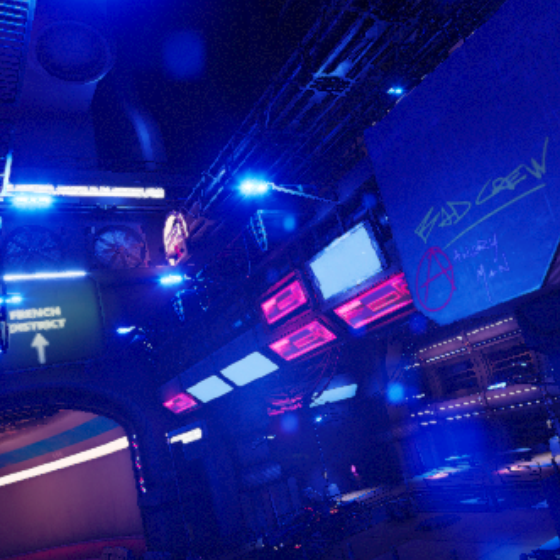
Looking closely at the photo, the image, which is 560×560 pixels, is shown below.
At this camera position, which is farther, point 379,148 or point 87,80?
point 87,80

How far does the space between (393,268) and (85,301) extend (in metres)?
24.8

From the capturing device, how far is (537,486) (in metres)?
25.9

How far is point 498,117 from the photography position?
39.3ft

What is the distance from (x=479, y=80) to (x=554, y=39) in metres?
1.91

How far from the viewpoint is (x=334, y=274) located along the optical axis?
1763 centimetres

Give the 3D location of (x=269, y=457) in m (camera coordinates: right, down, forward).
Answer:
(-0.51, 11.78, 35.62)

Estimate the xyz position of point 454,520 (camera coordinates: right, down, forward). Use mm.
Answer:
(7844, 10756, 23163)

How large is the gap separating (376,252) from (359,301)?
97.8 inches

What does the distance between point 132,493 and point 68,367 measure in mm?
12766

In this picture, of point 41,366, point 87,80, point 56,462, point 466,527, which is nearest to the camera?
point 466,527

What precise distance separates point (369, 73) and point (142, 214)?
771 inches

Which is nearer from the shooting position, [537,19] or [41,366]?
[537,19]

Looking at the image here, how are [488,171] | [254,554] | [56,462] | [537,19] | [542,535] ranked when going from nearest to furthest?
[537,19] < [488,171] < [542,535] < [254,554] < [56,462]

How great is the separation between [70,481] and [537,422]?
127ft

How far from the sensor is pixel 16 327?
32.9m

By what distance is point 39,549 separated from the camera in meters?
50.1

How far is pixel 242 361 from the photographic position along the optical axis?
25094 mm

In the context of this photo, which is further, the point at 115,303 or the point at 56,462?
the point at 56,462

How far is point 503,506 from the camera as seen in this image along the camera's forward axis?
24062 millimetres

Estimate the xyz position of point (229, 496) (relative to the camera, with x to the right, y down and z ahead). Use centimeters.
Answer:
(-289, 1307, 3263)

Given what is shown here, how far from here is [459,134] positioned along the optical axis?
12962mm

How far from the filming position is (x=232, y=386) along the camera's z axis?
27.7 metres
